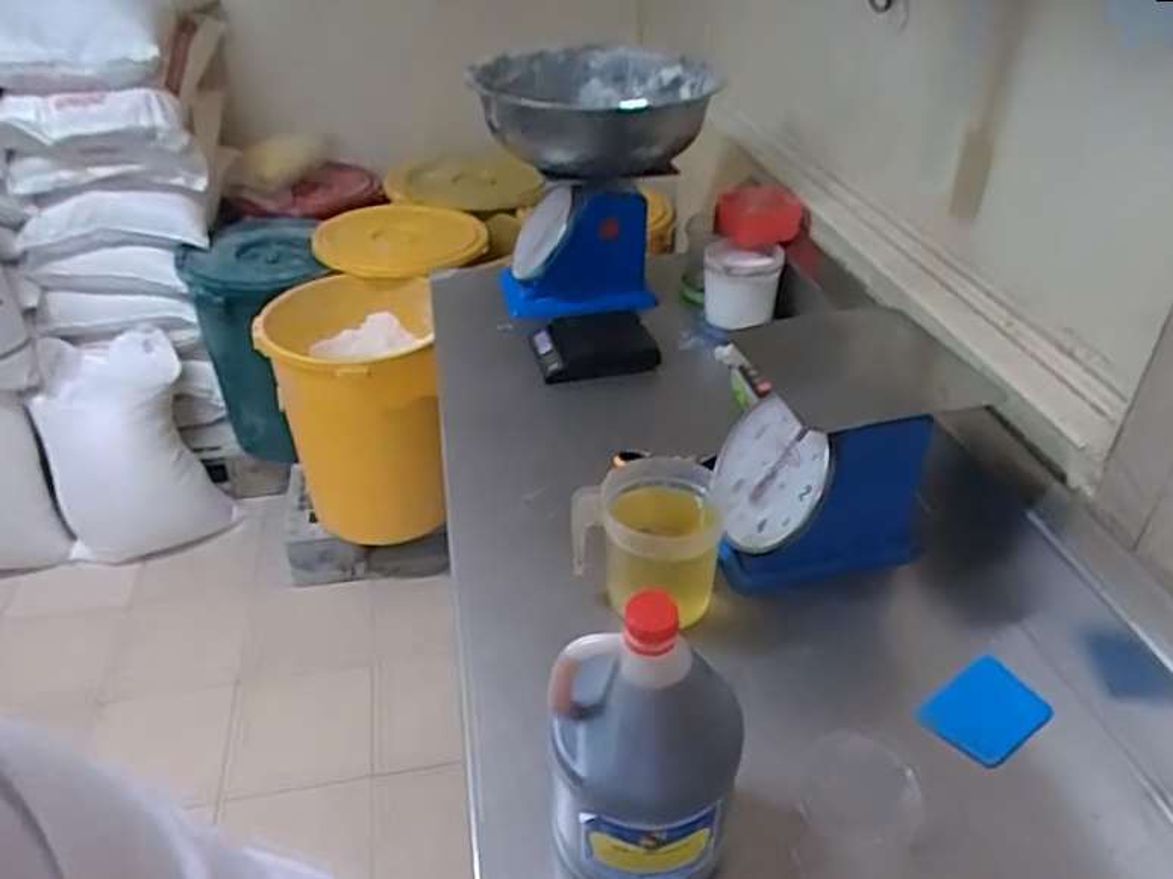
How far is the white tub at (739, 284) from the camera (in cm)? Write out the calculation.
Edge pixels: (725, 238), (725, 330)
Physical span: about 16.8 cm
Span in pixels = 330 - 238 = 92 px
Focal length: about 870 px
Depth = focal length * physical span / span in pixels = 870 * 16.8 / 92 = 158.9 cm
